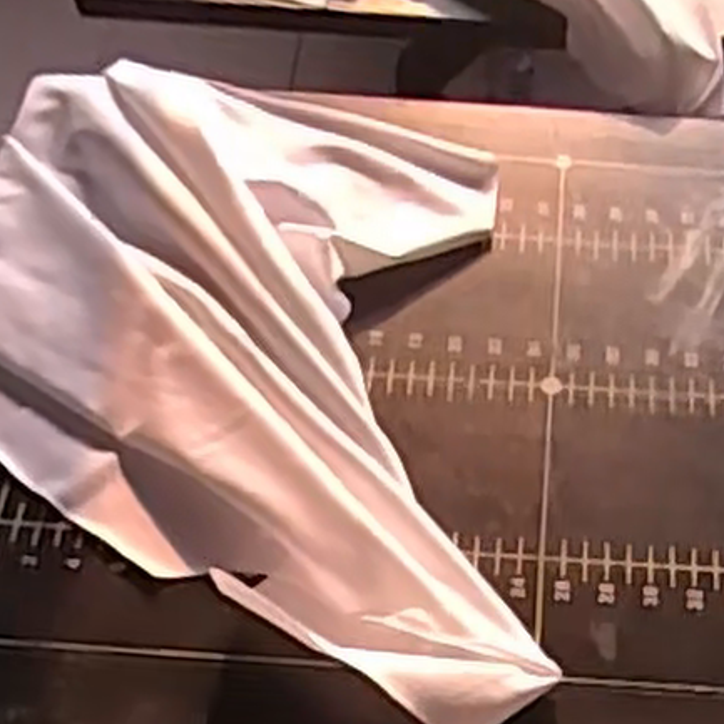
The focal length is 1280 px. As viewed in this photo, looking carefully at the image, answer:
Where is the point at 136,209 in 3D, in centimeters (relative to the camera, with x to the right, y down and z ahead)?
(-11.8, -7.9, 71.6)

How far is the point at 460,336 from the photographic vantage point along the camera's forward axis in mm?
657

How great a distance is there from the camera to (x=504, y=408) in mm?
643

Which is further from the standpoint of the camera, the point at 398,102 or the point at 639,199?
the point at 398,102

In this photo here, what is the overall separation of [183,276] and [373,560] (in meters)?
0.199

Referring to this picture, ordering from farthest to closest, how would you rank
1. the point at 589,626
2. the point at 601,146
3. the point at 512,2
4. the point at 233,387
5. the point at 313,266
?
the point at 512,2, the point at 601,146, the point at 313,266, the point at 233,387, the point at 589,626

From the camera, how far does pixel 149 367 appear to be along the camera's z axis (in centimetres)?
63.8

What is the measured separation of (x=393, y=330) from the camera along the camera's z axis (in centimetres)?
66.1

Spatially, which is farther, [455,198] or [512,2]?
[512,2]

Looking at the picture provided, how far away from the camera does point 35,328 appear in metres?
0.669

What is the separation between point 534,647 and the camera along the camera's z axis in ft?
1.735

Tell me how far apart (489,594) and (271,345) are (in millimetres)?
169

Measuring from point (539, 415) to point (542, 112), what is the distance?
8.75 inches

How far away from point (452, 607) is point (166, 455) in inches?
6.27

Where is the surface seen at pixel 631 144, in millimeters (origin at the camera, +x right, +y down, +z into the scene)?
(158, -126, 753)

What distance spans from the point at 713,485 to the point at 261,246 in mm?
260

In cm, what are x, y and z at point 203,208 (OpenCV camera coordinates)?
(-8.1, -7.9, 69.8)

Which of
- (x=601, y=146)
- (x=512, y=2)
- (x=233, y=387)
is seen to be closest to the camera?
(x=233, y=387)

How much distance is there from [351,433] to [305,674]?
0.380 ft

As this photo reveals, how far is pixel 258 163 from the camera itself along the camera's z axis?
2.442ft

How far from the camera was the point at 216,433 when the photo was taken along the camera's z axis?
1.975 ft

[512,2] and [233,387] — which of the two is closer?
[233,387]

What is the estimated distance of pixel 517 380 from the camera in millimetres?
649
